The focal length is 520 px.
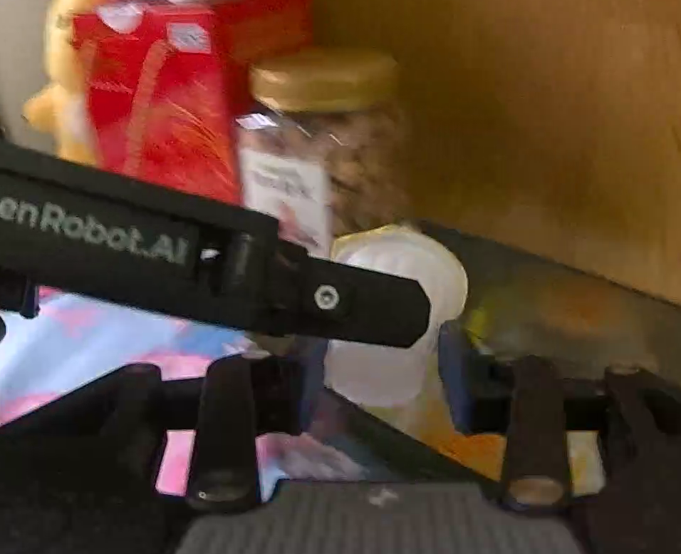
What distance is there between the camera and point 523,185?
14.61 inches

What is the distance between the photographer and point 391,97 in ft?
0.99

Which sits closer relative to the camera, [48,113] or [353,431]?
[353,431]

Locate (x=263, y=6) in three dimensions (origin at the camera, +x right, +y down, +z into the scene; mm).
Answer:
(-53, -177, 316)

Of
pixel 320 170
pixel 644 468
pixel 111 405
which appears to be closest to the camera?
pixel 644 468

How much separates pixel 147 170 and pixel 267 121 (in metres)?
0.16

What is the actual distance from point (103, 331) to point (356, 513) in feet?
1.08

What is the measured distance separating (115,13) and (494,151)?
309 millimetres

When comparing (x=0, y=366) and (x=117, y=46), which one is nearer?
(x=0, y=366)

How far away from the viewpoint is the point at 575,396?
0.08m

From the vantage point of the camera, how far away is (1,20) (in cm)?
56.6

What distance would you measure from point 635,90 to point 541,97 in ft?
0.22

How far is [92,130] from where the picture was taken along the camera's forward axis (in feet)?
1.44

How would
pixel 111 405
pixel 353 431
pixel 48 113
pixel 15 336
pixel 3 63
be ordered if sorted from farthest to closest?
pixel 3 63 → pixel 48 113 → pixel 15 336 → pixel 353 431 → pixel 111 405

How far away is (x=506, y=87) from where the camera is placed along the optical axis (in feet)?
1.11

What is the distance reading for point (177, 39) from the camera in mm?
313

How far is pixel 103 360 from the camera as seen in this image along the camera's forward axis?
31.8 cm

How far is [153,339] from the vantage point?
0.33m

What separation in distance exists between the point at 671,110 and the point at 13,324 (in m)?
0.48

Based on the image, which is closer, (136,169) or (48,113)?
(136,169)

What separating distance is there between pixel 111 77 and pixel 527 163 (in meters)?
0.34

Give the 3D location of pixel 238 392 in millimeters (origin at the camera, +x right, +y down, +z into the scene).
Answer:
(-17, 19, 85)

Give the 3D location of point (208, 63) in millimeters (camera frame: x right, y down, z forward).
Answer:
(-86, -133, 310)
